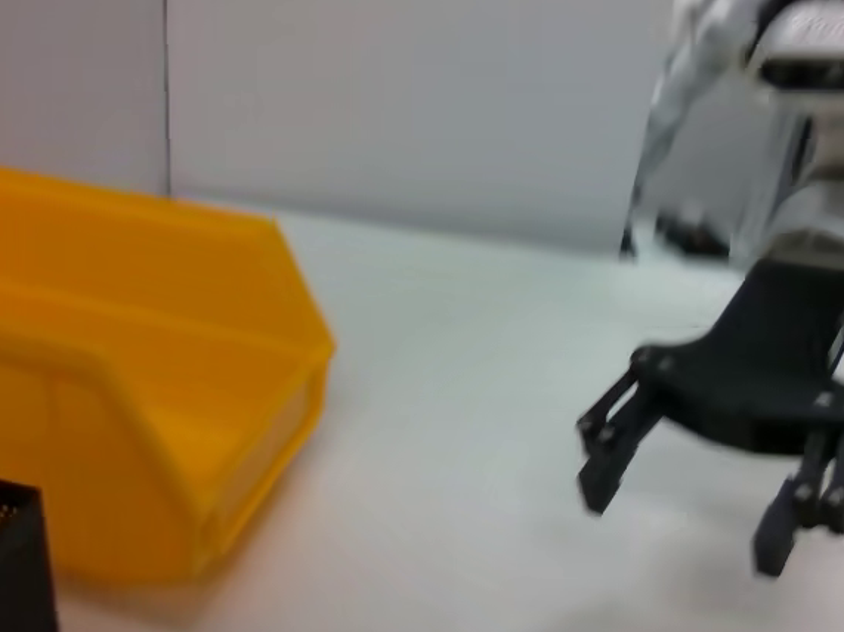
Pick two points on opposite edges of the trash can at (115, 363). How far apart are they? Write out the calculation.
Actual span ~ 17.4 cm
Endpoints: (74, 580), (148, 196)
Span in pixels = sqrt((148 - 74)**2 + (580 - 196)**2) = 391 px
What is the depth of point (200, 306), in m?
0.435
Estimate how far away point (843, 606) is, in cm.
38.8
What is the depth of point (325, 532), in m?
0.402
